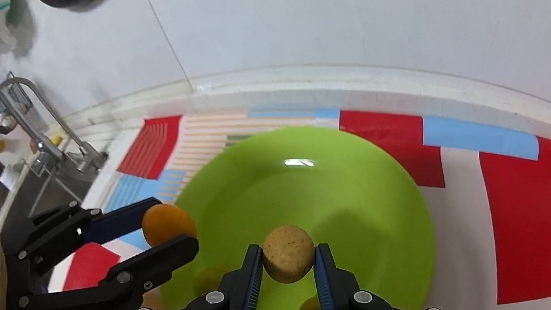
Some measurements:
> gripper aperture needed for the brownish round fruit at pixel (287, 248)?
23 mm.
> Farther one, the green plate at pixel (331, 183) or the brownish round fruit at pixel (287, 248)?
The green plate.
